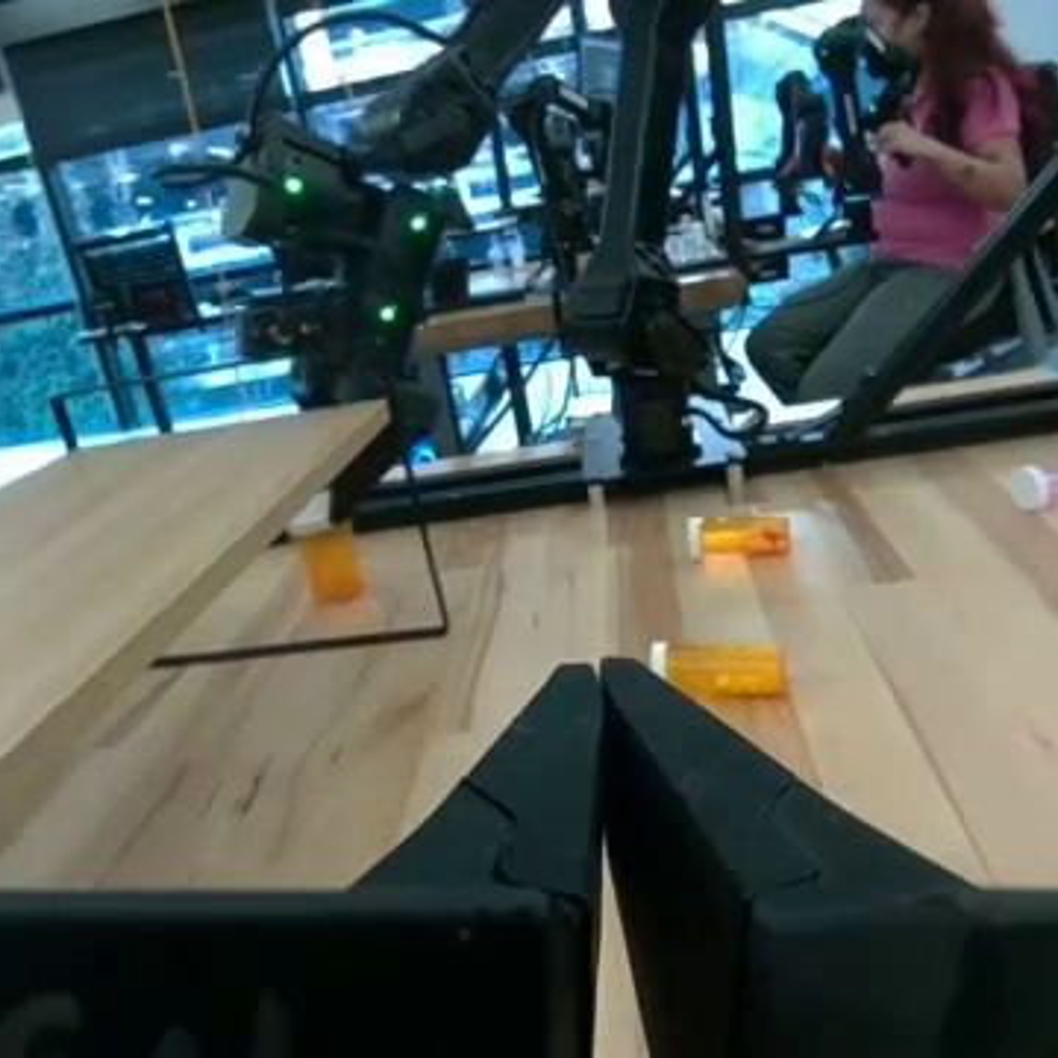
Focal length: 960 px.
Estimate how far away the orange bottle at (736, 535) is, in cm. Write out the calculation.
Actual size ≈ 6.2 cm
Edge pixels: (688, 537), (788, 534)
Size in the image = √((788 - 688)² + (537 - 534)²) = 100 px
Distance from the camera = focal length · actual size / size in the image = 960 · 6.2 / 100 = 59.5 cm
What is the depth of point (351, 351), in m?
0.579
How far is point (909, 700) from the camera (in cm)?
42.7
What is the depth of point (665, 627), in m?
0.538
